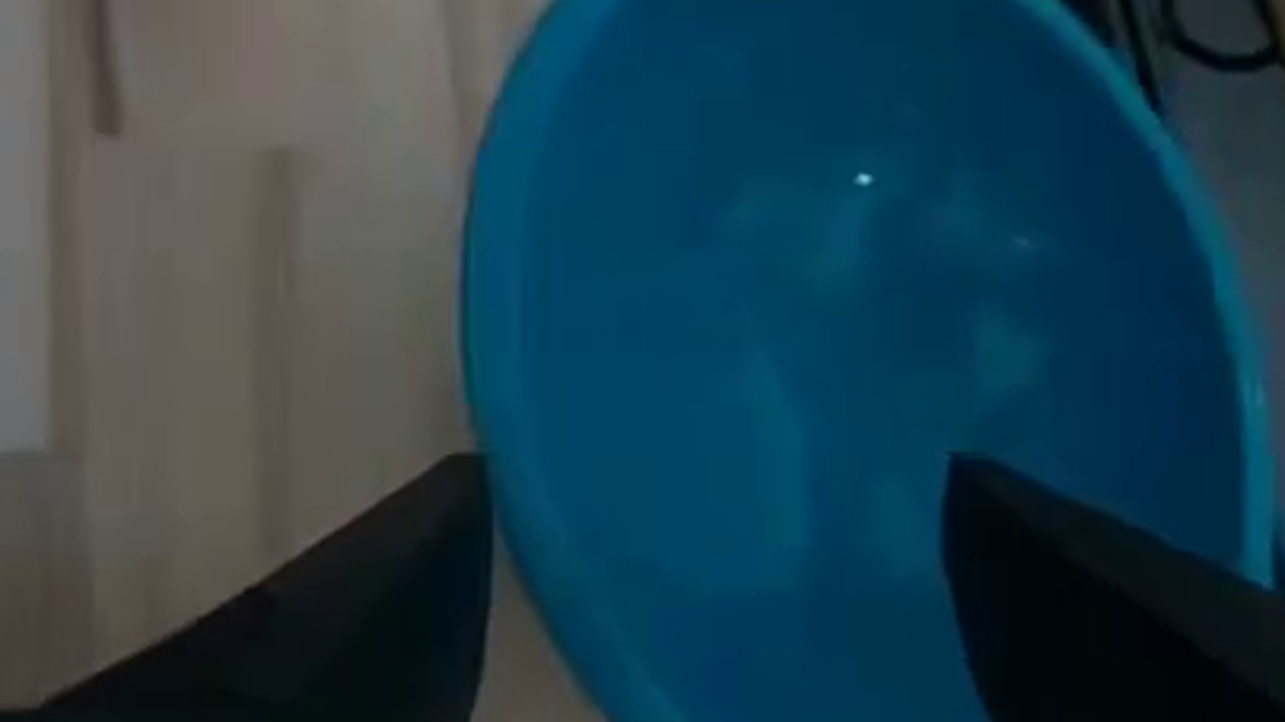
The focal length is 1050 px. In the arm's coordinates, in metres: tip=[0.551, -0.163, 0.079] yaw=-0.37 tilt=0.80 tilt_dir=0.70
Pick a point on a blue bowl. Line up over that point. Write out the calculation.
Blue bowl: pixel (863, 348)
Going straight down, the gripper lands at: (476, 559)
Offset right in the image ≈ 0.074 m
Offset up in the image ≈ 0.044 m
Image right, in the arm's axes = (cos(yaw), sin(yaw)) = (cos(-0.37), sin(-0.37)) = (0.932, -0.362)
Image up, in the arm's axes = (-sin(yaw), cos(yaw)) = (0.362, 0.932)
Move = offset right × image right + offset up × image up = 0.074 × (0.932, -0.362) + 0.044 × (0.362, 0.932) = (0.085, 0.014) m
Target = tip + move = (0.551, -0.163) + (0.085, 0.014) = (0.636, -0.149) m
Length of the move = √(0.085² + 0.014²) = 0.086 m
Already lined up (within 0.02 m)? 0.086 ≥ 0.02, so no
